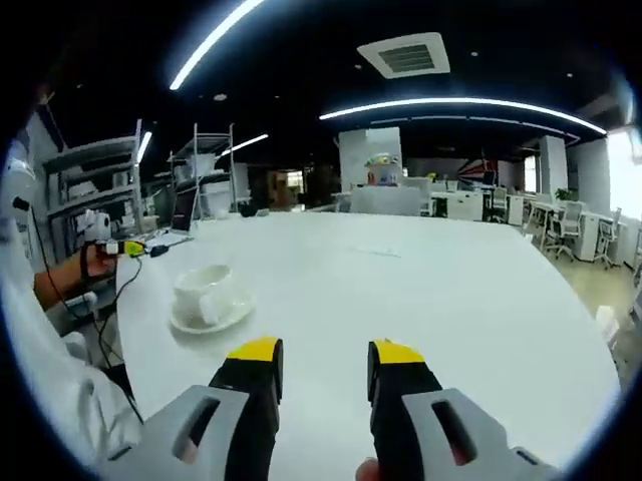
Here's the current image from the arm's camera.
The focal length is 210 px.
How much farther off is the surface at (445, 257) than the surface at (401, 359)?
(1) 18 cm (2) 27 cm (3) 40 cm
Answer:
3
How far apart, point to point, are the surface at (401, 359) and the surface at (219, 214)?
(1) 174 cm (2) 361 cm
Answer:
1
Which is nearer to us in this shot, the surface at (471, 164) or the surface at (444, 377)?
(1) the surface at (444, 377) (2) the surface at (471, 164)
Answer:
1
